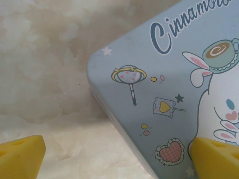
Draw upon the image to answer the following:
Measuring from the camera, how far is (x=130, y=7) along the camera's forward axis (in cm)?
18.7

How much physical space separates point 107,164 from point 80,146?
34 millimetres

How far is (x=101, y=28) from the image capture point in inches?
6.91

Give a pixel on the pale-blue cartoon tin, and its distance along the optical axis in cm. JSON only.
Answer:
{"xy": [175, 74], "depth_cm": 9.8}

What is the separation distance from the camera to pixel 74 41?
0.168 meters

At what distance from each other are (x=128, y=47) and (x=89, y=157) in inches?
4.63

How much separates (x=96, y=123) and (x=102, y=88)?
0.262 feet

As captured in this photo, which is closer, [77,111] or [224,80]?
[224,80]

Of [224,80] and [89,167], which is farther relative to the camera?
[89,167]

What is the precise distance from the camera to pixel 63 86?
158 millimetres

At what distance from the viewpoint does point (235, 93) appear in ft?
0.345

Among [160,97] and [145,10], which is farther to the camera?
[145,10]

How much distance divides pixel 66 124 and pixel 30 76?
2.47 inches

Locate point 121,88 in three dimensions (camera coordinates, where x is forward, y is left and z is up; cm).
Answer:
(8.9, -0.3, 0.1)

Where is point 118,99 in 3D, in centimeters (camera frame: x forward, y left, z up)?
(8.8, -0.1, -0.5)

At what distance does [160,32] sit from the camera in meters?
0.101

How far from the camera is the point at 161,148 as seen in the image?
0.297 ft

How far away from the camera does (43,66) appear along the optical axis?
15.7 centimetres
